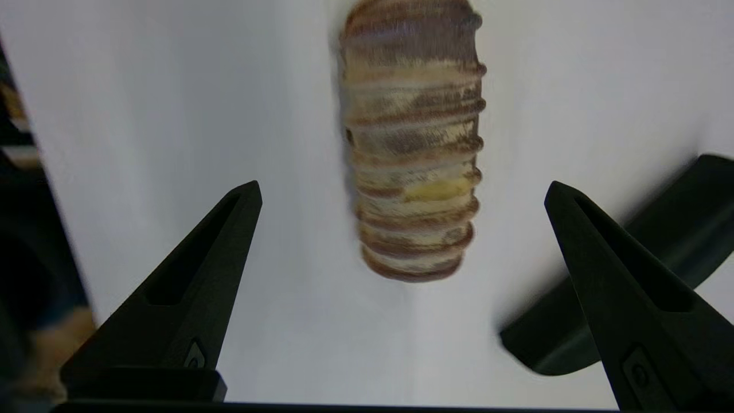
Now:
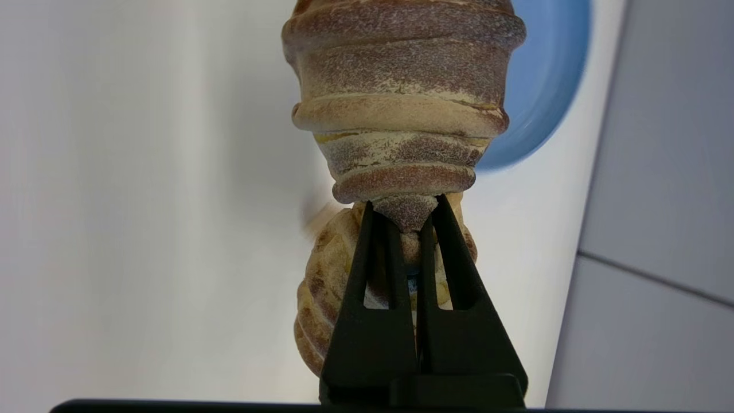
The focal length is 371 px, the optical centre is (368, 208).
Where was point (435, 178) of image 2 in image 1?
moved
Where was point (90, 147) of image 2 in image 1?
out of view
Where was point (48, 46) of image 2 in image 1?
out of view
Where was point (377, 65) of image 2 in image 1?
moved
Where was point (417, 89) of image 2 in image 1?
moved
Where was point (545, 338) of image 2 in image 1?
out of view
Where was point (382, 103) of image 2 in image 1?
moved
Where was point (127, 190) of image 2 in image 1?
out of view
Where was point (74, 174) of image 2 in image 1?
out of view
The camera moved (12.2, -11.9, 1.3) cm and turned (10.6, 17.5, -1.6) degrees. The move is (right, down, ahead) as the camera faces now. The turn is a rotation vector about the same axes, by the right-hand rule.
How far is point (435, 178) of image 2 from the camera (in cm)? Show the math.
In image 1: it moved, so can't triangulate
Depth ≈ 10.8 cm
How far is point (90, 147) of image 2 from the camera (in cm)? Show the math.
In image 1: out of view, so can't triangulate
Depth ≈ 21.9 cm
